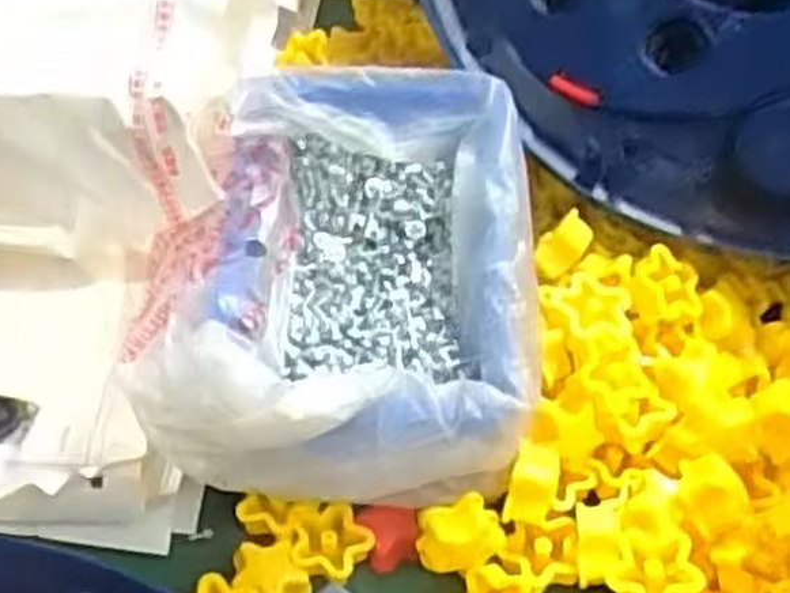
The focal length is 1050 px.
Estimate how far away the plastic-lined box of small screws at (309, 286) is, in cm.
35.2
